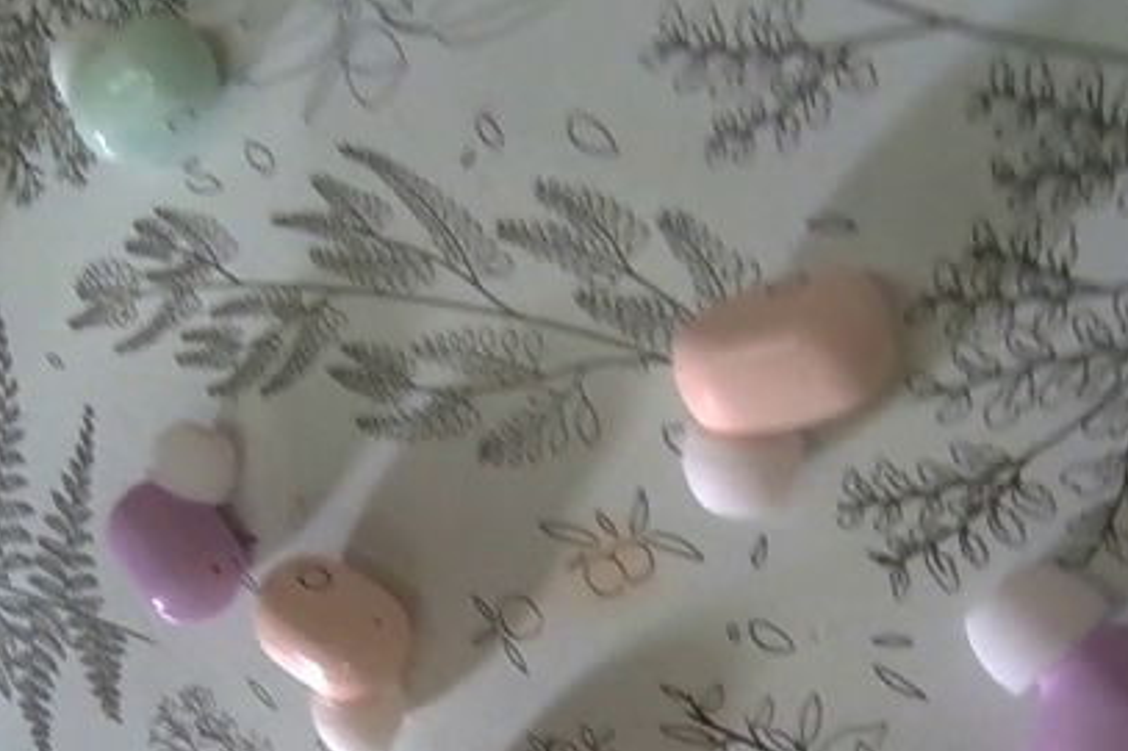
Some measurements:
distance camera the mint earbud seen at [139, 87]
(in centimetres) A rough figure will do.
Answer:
14 centimetres
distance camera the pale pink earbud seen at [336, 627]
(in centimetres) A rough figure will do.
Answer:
13 centimetres
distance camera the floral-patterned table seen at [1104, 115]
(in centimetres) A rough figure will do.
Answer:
10 centimetres
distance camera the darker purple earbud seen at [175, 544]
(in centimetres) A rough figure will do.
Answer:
15 centimetres
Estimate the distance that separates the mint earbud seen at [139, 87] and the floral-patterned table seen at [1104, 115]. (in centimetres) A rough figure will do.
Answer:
11 centimetres
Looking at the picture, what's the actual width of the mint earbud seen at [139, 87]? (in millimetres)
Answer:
21 millimetres
